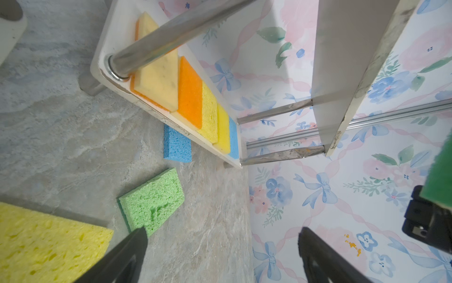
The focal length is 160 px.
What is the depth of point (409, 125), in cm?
72.2
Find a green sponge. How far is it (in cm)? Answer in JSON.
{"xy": [149, 203], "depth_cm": 25.8}
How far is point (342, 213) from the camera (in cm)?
70.0
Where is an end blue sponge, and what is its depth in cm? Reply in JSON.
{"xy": [176, 143], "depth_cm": 34.8}
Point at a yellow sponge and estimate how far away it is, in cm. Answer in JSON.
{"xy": [52, 248], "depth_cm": 15.3}
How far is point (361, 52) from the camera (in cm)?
18.2
